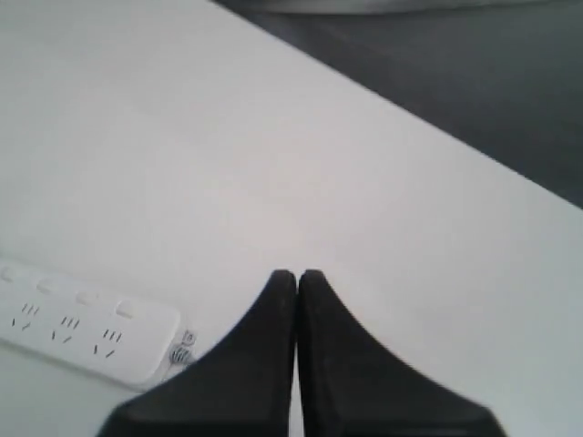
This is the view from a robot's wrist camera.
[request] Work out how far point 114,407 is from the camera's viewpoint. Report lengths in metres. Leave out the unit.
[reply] 0.365
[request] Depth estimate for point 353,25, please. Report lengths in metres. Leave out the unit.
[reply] 0.889
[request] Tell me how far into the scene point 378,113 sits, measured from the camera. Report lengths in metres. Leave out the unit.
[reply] 0.570
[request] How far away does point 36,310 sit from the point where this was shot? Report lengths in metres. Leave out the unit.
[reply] 0.399
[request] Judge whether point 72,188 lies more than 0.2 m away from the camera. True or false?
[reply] true
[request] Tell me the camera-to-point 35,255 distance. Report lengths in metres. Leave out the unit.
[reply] 0.466
